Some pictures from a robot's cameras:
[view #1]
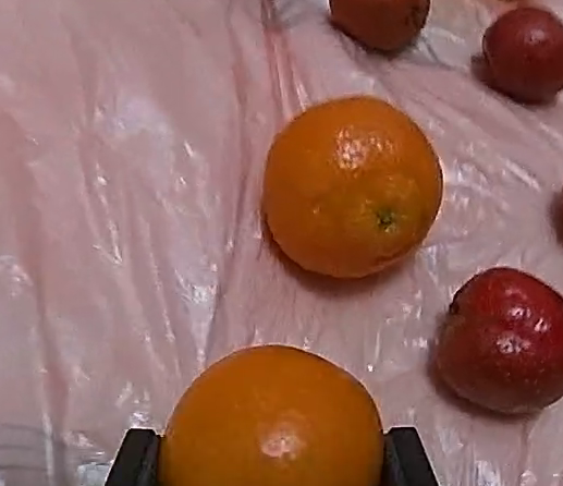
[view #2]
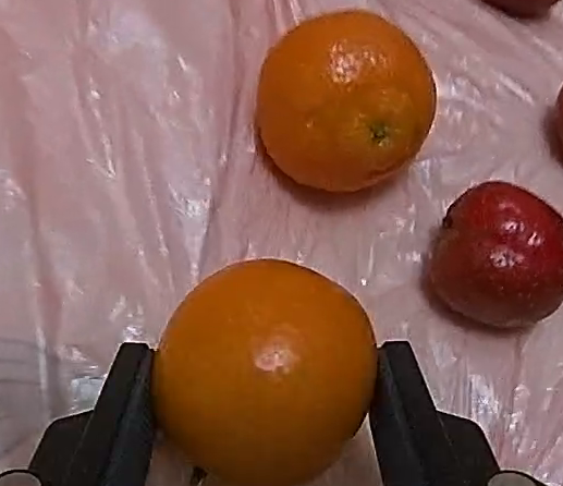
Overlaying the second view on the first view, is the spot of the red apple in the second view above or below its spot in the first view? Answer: above
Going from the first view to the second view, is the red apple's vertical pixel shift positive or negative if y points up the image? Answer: positive
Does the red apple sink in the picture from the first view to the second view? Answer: no
